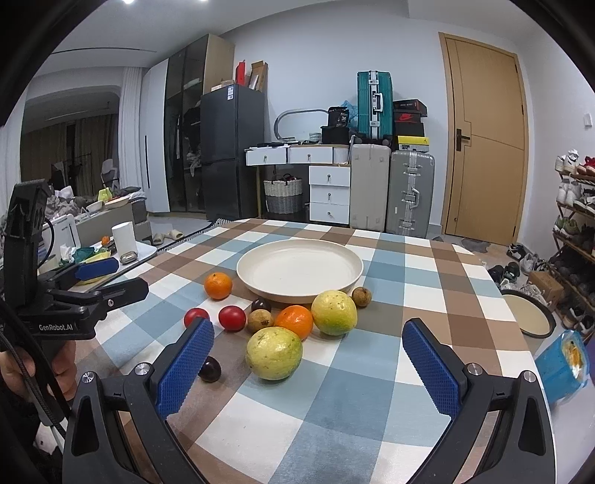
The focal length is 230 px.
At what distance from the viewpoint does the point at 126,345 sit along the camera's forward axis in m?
0.177

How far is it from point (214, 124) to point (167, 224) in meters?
1.435

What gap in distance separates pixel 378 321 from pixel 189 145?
3.234 metres

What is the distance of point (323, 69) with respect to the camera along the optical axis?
6.518 ft

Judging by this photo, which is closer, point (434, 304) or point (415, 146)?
point (434, 304)

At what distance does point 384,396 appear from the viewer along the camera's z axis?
0.486ft

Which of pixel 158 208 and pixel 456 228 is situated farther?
pixel 158 208

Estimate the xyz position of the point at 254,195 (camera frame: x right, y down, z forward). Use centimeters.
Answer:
(-64.4, -74.9, 263.1)

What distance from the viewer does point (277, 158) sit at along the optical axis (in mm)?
2116

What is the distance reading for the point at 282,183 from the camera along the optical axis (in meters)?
2.151

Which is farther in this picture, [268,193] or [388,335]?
[268,193]

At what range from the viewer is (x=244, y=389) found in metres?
0.157

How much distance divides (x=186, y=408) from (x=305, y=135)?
8.957ft

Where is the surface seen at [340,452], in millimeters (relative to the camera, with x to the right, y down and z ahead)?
(21, 127, 108)

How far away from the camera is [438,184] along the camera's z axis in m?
2.229

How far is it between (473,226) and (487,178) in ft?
2.094

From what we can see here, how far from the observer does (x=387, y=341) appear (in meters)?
0.206

